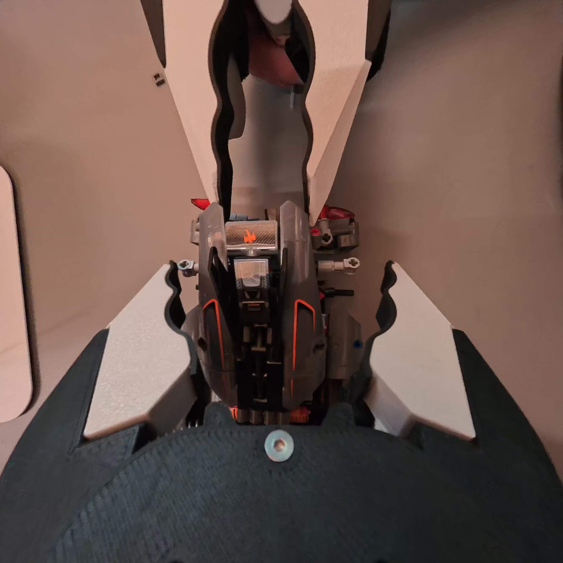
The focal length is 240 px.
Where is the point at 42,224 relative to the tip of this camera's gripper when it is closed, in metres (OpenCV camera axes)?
(-0.206, -0.033, 0.052)

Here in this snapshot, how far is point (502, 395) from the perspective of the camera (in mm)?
62

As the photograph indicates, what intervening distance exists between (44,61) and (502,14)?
378 mm

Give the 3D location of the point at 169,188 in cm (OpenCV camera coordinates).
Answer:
(-9.5, -7.8, 19.9)

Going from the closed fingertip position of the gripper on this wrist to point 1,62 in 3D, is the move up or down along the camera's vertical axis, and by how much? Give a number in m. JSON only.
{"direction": "up", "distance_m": 0.175}

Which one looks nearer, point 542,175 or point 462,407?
point 462,407

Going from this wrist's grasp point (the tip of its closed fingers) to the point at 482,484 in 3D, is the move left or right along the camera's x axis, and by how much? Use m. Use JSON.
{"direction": "right", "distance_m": 0.040}

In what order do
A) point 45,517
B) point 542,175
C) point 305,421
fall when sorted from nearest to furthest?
point 45,517 → point 305,421 → point 542,175

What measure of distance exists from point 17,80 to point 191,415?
316mm

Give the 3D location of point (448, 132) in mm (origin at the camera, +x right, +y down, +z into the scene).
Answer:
(133, -118, 188)

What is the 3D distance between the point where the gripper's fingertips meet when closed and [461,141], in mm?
176

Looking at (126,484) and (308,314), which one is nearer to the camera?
(126,484)

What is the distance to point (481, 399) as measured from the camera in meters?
0.061

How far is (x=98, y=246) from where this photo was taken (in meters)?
0.202

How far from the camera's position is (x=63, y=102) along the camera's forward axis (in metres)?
0.202

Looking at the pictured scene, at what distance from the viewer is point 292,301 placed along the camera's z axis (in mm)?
112

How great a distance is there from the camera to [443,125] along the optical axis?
0.617 ft

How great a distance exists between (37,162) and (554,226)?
0.428 metres

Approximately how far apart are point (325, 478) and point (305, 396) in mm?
88

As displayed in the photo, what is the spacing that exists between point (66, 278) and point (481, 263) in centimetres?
34.4

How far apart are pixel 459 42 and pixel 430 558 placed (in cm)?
30.1

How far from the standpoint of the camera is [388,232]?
0.191 meters

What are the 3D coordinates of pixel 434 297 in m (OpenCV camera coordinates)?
(0.122, 0.013, 0.189)

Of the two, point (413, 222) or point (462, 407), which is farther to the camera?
point (413, 222)

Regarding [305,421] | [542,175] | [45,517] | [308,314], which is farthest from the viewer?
[542,175]

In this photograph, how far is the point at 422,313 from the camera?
0.292ft

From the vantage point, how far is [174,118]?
0.198 metres
